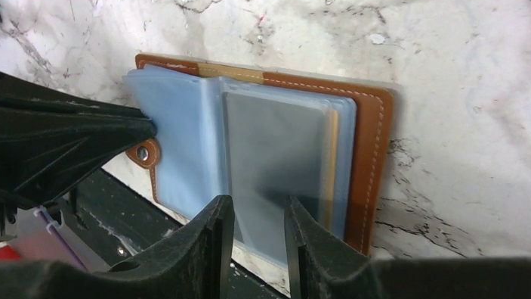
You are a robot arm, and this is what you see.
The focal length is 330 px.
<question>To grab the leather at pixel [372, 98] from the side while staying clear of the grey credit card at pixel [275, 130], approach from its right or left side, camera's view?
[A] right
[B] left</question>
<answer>A</answer>
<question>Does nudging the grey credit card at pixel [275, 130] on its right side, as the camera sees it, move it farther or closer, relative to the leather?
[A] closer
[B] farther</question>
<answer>B</answer>
